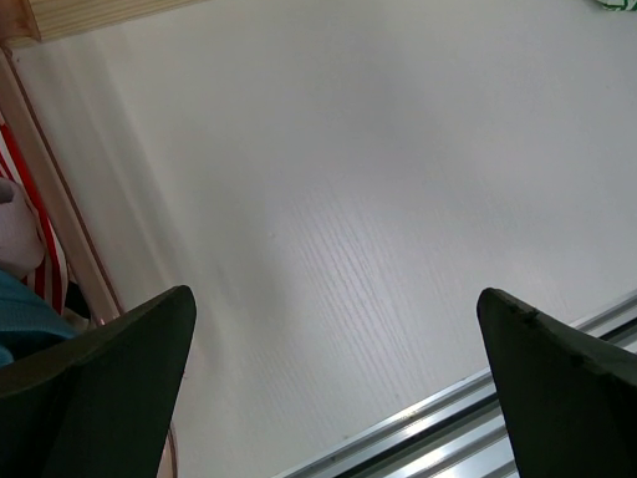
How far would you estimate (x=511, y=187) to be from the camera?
15.20 inches

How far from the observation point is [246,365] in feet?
1.168

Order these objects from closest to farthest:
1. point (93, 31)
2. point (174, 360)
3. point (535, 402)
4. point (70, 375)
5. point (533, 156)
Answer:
point (70, 375)
point (535, 402)
point (174, 360)
point (93, 31)
point (533, 156)

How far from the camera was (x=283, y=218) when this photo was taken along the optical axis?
0.361 m

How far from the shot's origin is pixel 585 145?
396 mm

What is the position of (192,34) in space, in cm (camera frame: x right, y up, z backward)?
(-9.1, 14.9, -35.5)

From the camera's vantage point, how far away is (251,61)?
0.360 m

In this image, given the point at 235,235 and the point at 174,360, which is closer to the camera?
the point at 174,360

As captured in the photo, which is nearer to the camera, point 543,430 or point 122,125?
point 543,430

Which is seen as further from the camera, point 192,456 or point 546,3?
point 546,3

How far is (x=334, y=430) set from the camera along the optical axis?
36.4 centimetres

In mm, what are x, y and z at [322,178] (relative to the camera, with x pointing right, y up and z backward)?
(4, 45, -366)

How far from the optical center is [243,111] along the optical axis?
359 millimetres

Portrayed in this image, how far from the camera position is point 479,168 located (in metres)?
0.383

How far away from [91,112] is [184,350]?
26.5 centimetres

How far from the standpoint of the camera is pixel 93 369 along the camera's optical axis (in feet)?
0.294

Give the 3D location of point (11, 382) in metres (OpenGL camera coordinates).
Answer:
(-0.048, -0.023, -0.078)

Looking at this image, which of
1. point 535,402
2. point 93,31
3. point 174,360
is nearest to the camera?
point 535,402

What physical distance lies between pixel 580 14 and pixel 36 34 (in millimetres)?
404

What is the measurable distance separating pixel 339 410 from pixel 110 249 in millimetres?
202

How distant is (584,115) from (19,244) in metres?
0.422

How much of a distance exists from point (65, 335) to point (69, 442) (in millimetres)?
204
